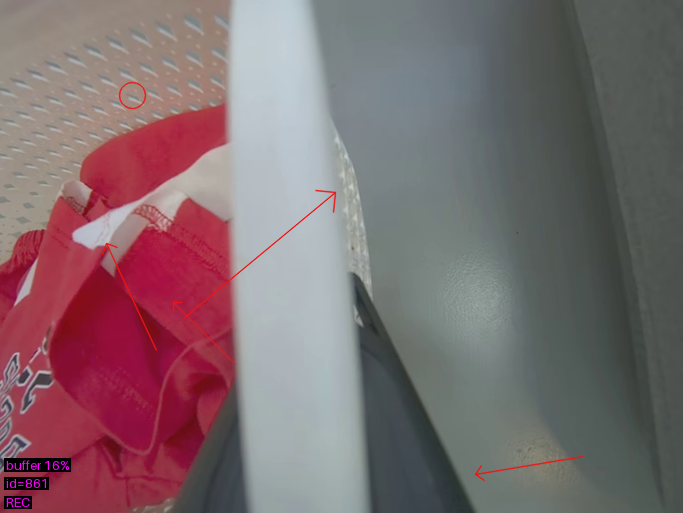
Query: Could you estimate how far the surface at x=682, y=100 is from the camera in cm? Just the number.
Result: 15.4
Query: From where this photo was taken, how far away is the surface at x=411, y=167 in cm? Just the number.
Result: 18.7
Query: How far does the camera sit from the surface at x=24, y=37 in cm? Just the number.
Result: 11.5
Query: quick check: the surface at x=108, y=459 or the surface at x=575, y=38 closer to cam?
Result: surface at x=108, y=459
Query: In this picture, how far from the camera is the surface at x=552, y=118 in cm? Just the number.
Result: 17.5
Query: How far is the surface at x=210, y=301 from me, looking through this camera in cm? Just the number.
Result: 11.5
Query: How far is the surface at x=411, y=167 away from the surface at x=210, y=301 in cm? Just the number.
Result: 12.5
